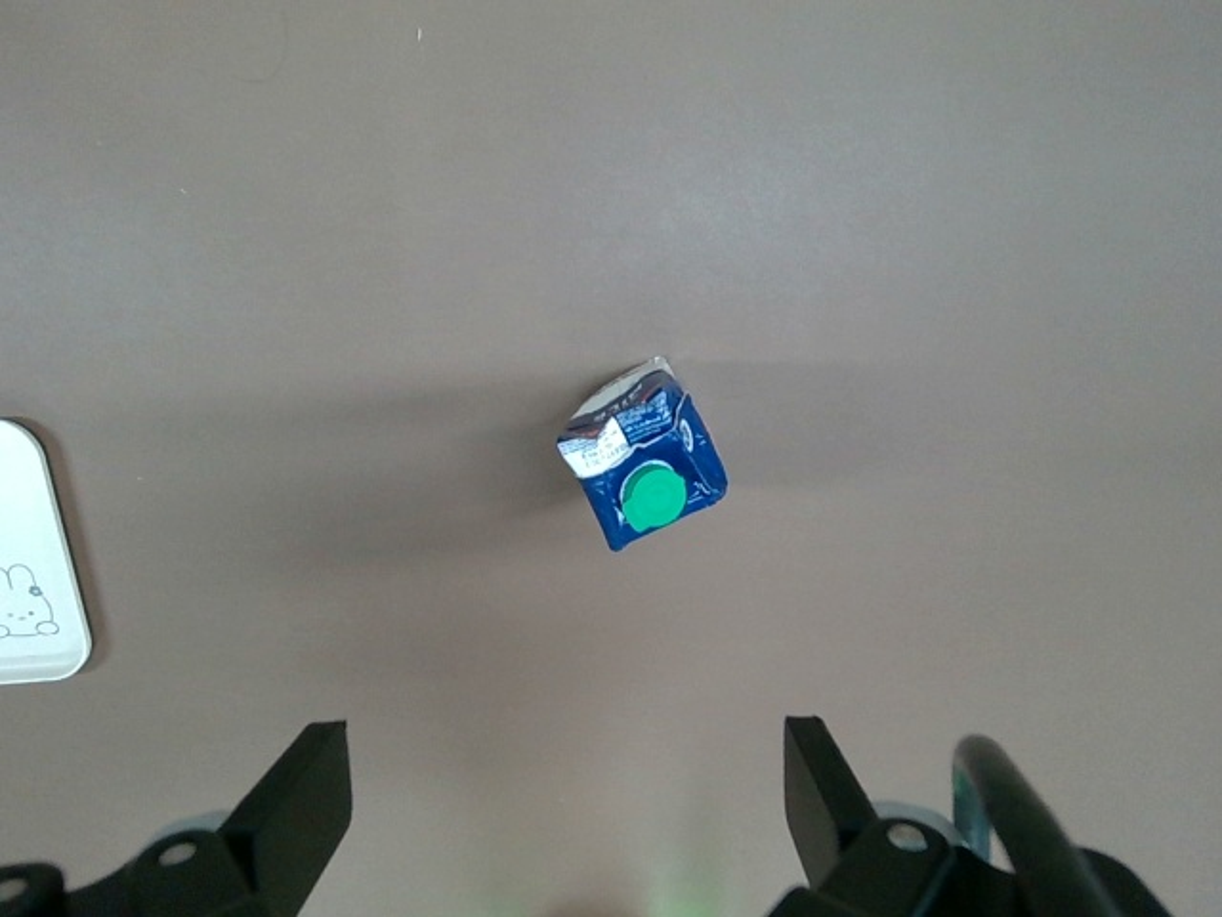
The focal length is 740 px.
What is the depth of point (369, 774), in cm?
63.2
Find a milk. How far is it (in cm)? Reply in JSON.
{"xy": [648, 480], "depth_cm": 37.0}
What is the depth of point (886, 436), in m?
0.57
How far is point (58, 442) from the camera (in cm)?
56.8
